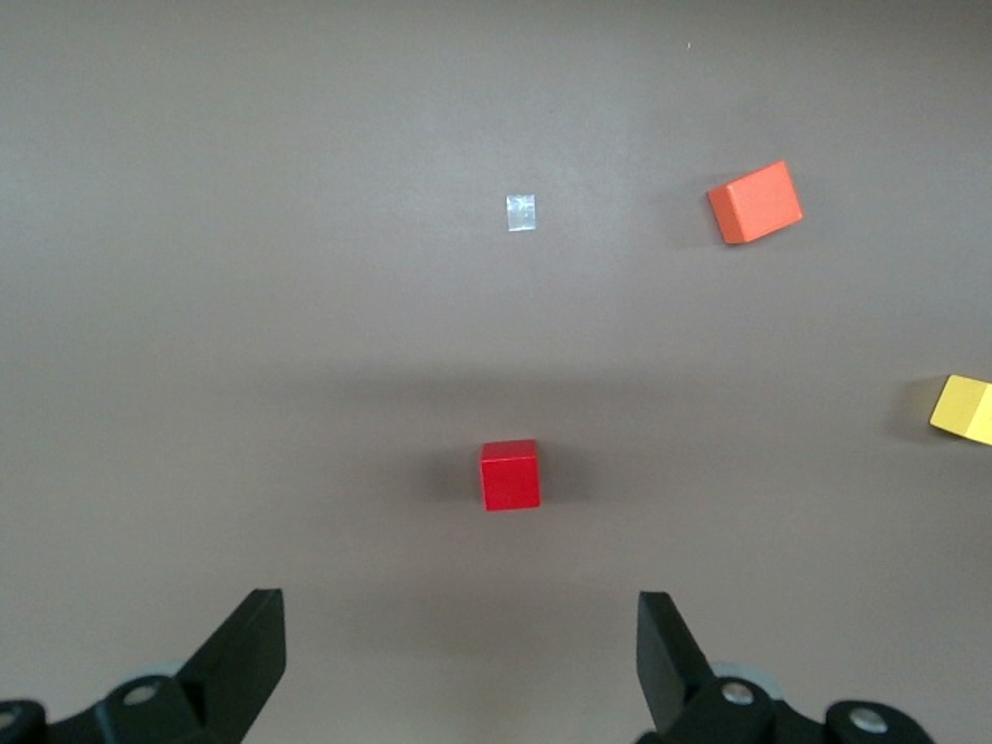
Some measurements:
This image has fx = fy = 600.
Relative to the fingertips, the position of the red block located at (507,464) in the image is higher.
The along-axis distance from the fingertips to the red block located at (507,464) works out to 0.352 m.
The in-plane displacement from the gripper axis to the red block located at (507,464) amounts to 0.016 m to the right and 0.042 m down.
